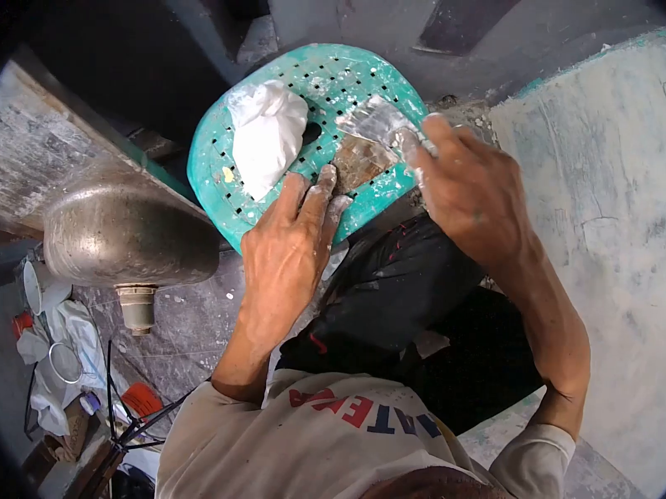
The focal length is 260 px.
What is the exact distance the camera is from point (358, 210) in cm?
28.9

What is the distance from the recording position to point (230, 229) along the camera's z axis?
28.5 centimetres

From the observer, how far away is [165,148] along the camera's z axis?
0.70 meters

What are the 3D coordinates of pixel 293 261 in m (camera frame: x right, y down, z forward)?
(-0.034, 0.010, 0.220)

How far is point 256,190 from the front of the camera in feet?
0.91

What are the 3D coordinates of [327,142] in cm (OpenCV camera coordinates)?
(-0.8, -12.5, 28.1)

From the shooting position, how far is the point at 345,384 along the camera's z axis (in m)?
0.32

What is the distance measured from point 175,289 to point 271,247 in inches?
29.02

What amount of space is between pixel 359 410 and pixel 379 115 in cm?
34.2

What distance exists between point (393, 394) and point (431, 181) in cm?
28.8

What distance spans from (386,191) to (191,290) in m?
0.75

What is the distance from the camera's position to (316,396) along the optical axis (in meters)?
0.28

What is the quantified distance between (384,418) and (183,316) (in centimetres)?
77.4

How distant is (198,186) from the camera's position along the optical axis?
0.28 metres

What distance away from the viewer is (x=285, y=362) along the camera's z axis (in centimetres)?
45.1

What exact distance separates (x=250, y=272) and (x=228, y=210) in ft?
0.31

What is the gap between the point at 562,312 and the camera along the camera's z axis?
17.4cm

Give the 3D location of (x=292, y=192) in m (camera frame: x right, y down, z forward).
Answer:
(-0.037, -0.050, 0.223)
